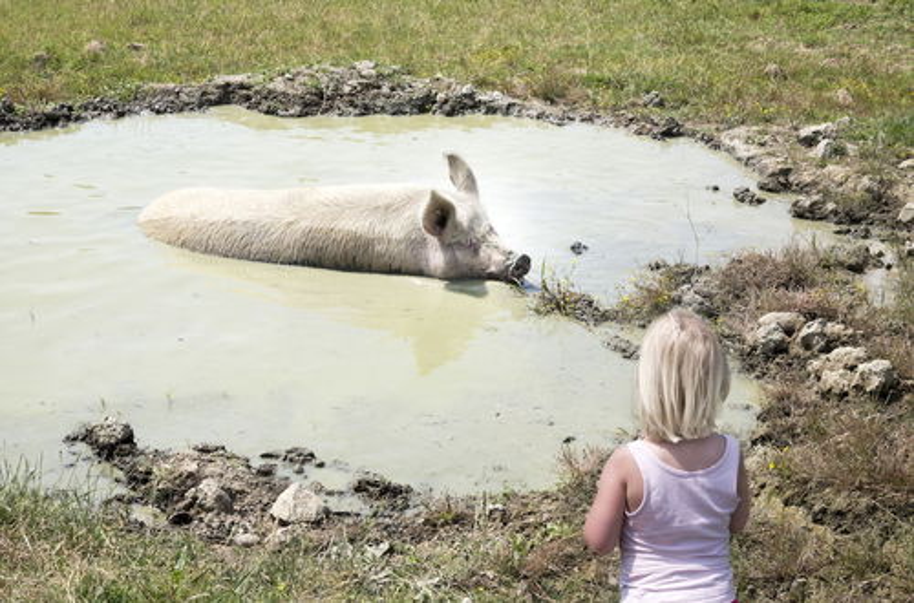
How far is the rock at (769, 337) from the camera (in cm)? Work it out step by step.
Endpoints: (752, 339), (789, 339)
Actual size ~ 22.3 cm
Apparent size = 789 - 752 = 37 px
Focal length ~ 1170 px
Distance = focal length * actual size / apparent size = 1170 * 22.3 / 37 = 705.2 cm
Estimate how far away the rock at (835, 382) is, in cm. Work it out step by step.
Endpoints: (817, 382), (853, 382)
Actual size ~ 19.2 cm
Apparent size = 853 - 817 = 36 px
Distance = focal length * actual size / apparent size = 1170 * 19.2 / 36 = 624.0 cm
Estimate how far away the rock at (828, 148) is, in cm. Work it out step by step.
Endpoints: (811, 153), (841, 146)
Actual size ~ 31.2 cm
Apparent size = sqrt((841 - 811)**2 + (153 - 146)**2) = 31 px
Distance = focal length * actual size / apparent size = 1170 * 31.2 / 31 = 1177.5 cm
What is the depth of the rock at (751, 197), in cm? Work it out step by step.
Endpoints: (732, 192), (766, 200)
Actual size ~ 31.1 cm
Apparent size = sqrt((766 - 732)**2 + (200 - 192)**2) = 35 px
Distance = focal length * actual size / apparent size = 1170 * 31.1 / 35 = 1039.6 cm
